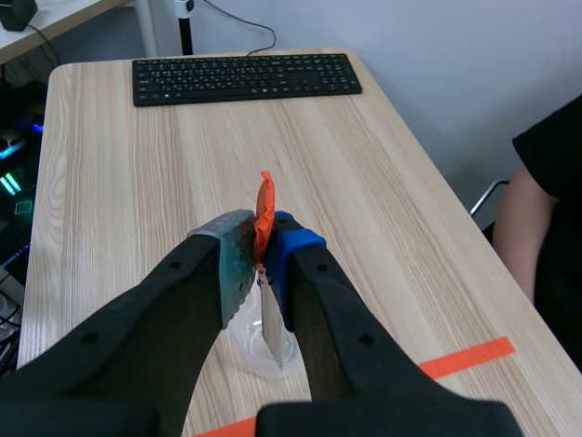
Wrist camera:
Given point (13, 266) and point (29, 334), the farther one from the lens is point (13, 266).
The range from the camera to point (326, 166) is 587 mm.
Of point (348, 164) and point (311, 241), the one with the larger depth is point (348, 164).
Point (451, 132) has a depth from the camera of 852 mm.
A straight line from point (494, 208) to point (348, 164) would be 445 mm long.
